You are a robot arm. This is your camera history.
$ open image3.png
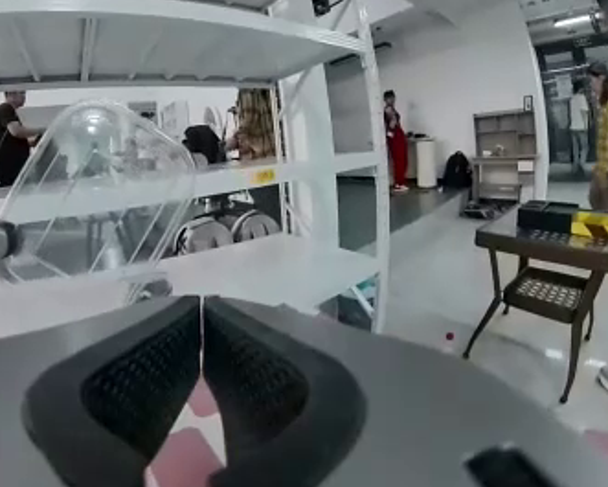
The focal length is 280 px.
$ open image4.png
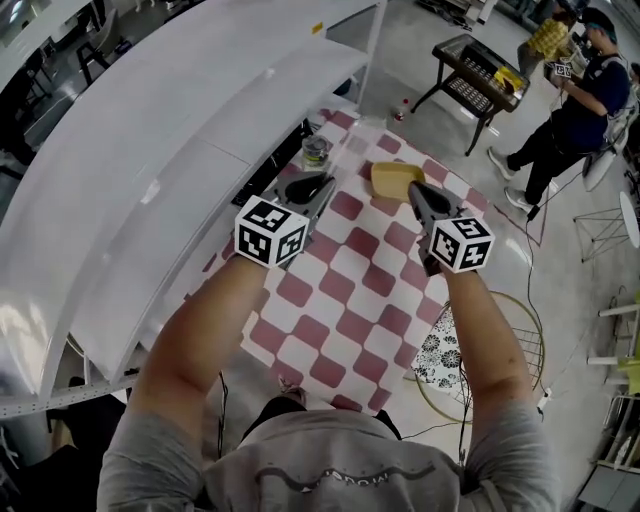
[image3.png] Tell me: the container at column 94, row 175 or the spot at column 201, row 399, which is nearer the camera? the container at column 94, row 175
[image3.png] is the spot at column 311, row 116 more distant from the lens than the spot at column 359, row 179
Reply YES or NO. NO
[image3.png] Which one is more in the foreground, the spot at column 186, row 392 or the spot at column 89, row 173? the spot at column 186, row 392
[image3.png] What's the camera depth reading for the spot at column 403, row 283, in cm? 229.6 cm
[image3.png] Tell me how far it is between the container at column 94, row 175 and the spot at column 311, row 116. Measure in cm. 136.1 cm
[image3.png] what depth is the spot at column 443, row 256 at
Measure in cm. 270.6 cm
